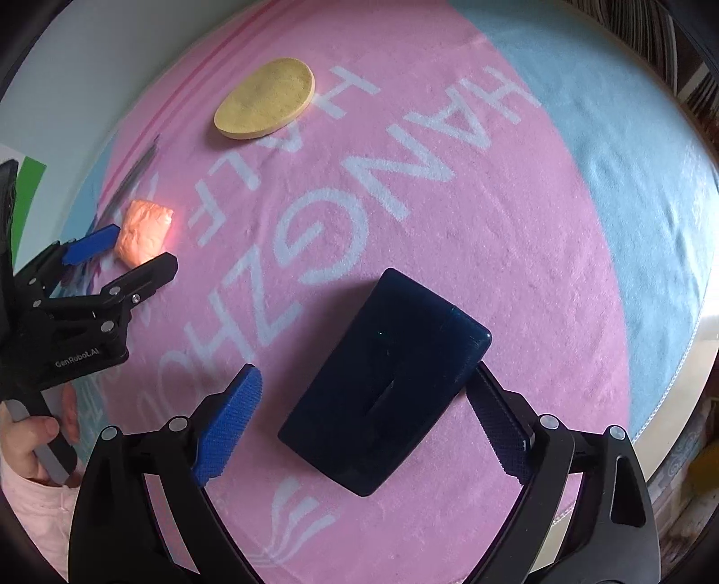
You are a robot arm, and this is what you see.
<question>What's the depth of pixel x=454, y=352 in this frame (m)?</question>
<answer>0.098m</answer>
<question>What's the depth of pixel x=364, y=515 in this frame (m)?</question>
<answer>0.115m</answer>
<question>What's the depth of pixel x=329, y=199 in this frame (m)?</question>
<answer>0.134m</answer>
